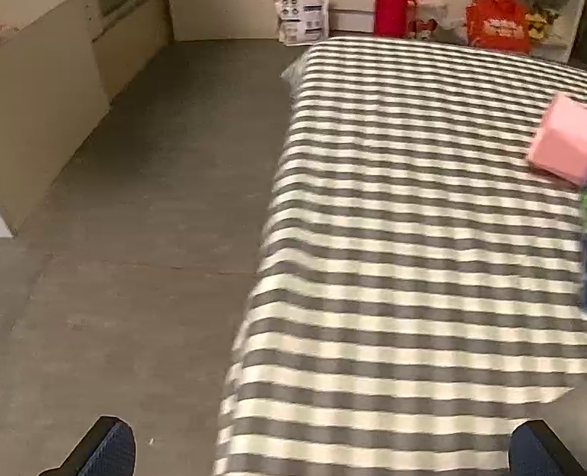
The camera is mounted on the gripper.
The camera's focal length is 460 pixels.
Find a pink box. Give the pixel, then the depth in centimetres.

(573, 144), 28.5 cm

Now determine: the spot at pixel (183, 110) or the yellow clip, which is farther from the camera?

not in this picture

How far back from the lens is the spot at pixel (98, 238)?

approx. 102.7 cm

